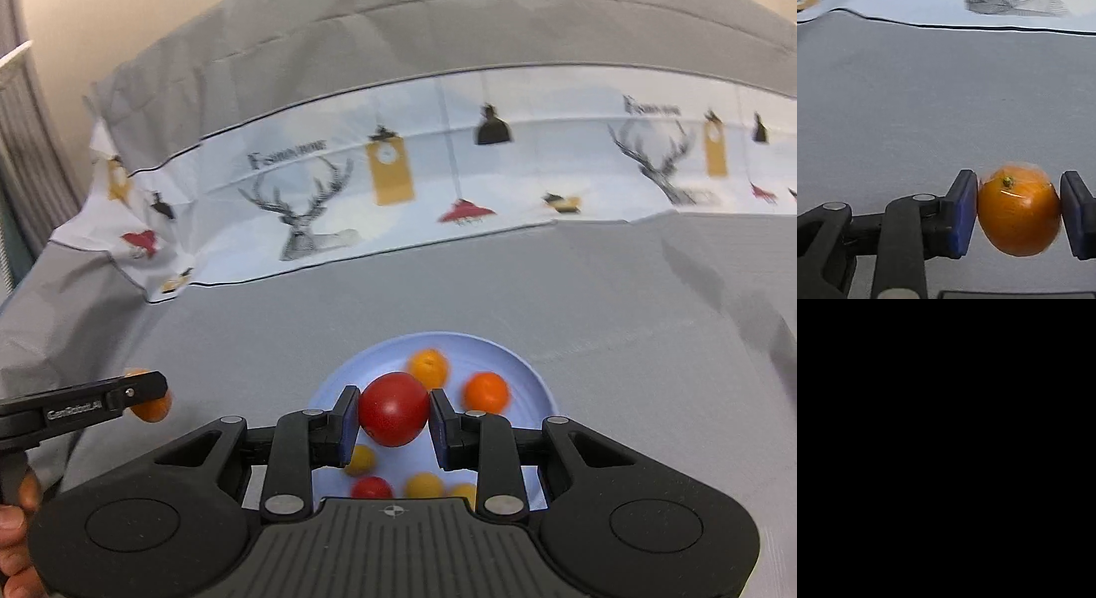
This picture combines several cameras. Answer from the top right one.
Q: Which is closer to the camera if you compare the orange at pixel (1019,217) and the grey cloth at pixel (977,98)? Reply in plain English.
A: The orange.
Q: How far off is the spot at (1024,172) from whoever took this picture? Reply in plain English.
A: 5.7 inches, roughly.
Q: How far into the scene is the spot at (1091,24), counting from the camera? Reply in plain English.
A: The depth is 17.3 inches.
